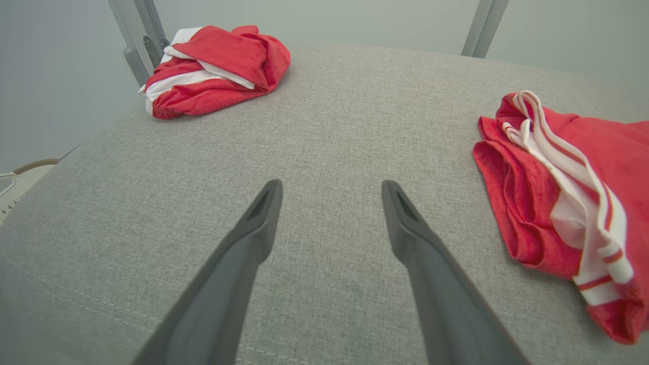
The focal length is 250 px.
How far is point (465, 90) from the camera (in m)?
0.294
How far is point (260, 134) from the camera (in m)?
0.237
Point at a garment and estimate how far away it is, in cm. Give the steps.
Position in the image: (224, 66)
Opposite edges: (150, 77), (289, 59)
Apparent size = √((289 − 150)² + (77 − 59)²) = 140 px
Real size ≈ 15.3 cm
Depth = focal length × real size ÷ apparent size = 250 × 15.3 ÷ 140 = 27.3 cm
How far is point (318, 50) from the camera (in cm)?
39.5
